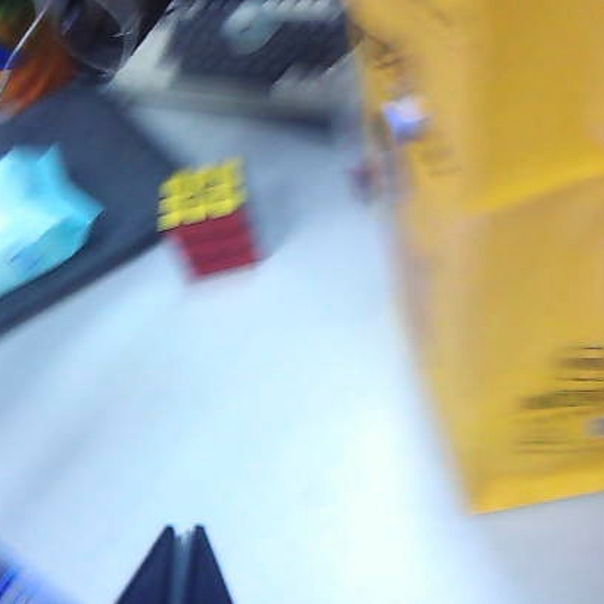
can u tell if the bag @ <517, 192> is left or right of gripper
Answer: right
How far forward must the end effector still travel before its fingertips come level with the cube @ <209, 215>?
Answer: approx. 14.0 in
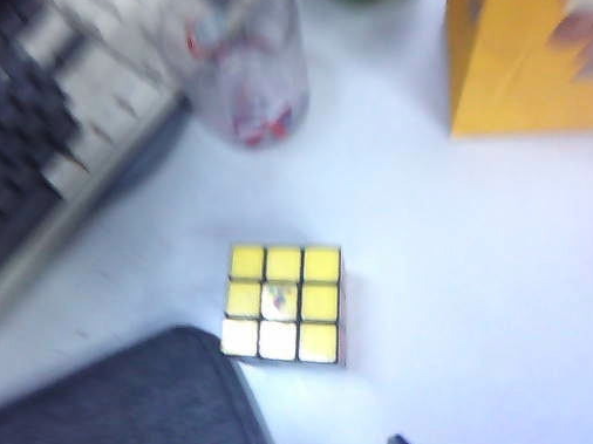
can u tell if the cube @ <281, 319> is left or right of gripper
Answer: right
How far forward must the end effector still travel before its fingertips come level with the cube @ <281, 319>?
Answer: approx. 5.6 in
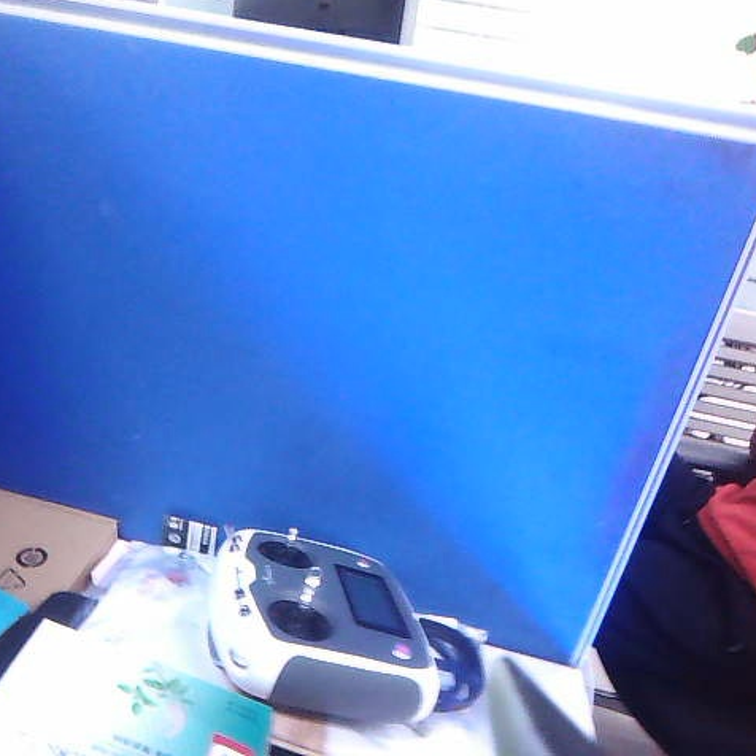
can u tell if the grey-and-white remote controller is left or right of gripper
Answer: right
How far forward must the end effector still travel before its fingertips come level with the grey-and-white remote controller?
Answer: approx. 11.3 in
